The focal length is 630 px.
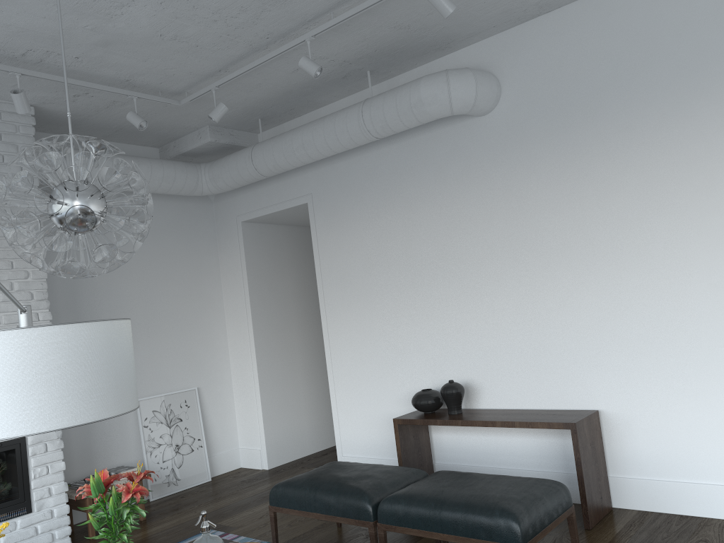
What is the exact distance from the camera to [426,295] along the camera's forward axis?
15.8 feet

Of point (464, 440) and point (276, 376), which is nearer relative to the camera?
point (464, 440)

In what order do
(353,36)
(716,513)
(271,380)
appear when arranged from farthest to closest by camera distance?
(271,380) > (353,36) > (716,513)

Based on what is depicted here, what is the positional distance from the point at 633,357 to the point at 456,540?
1.70 meters

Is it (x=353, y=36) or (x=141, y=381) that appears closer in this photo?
(x=353, y=36)

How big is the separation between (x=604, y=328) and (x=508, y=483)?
4.41 feet

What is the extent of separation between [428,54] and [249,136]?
208cm

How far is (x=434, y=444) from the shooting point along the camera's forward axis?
483 cm

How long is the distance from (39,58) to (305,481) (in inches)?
121

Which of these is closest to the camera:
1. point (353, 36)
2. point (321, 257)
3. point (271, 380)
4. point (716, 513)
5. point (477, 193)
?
point (716, 513)

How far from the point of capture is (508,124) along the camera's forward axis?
4350 mm

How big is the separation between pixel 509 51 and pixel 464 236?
1.31 metres

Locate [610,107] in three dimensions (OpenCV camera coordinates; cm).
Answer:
(155, -102, 390)

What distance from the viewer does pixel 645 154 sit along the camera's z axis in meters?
3.78

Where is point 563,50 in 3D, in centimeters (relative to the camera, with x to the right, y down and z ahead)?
(131, -144, 408)

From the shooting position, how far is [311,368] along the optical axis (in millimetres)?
6708

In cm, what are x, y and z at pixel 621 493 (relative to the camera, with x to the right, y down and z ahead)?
(162, 139, 392)

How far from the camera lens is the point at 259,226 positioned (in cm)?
641

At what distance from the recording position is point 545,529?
291cm

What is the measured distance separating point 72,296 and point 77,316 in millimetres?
171

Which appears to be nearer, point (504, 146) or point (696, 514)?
point (696, 514)

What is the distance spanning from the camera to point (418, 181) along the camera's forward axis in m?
4.85

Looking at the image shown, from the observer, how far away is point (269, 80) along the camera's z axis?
186 inches
